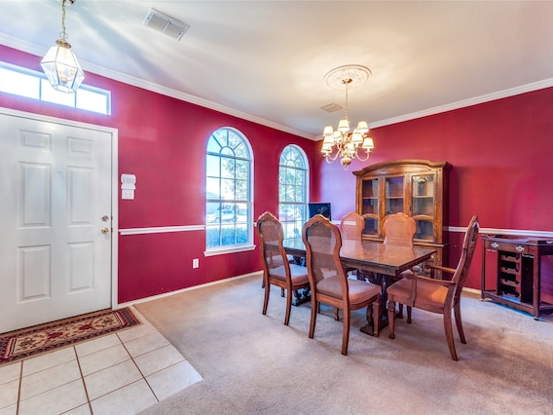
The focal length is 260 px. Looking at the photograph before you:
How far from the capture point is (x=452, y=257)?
3.74 m

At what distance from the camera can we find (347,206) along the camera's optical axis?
5.02 metres

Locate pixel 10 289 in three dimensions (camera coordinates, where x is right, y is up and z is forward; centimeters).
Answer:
(-244, -76, 237)

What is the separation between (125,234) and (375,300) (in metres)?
2.82

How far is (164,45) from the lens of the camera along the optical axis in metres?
2.43

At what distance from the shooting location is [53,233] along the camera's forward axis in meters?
2.58

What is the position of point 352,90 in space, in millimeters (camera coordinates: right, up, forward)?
(986, 1509, 3282)

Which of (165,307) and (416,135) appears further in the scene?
(416,135)

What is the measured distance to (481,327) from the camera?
2.47 m

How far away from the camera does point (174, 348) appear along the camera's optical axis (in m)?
2.14

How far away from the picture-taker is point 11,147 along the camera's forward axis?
2369 millimetres

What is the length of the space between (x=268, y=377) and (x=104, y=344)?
1.47 metres

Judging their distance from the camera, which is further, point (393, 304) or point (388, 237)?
point (388, 237)

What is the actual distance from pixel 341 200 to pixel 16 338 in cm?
476

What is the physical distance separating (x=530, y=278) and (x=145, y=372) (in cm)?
396

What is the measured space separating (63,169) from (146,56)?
1.43 metres

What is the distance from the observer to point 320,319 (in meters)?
2.70

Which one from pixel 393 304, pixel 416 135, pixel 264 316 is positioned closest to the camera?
pixel 393 304

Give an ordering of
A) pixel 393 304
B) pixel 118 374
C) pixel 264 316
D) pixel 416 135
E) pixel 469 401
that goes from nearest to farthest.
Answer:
pixel 469 401 < pixel 118 374 < pixel 393 304 < pixel 264 316 < pixel 416 135

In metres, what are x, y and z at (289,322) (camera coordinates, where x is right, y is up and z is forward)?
(0.14, -1.17, 2.59)

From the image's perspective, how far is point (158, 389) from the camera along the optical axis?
5.50 feet

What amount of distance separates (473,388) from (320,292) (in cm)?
116

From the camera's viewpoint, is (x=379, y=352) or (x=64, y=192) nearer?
(x=379, y=352)
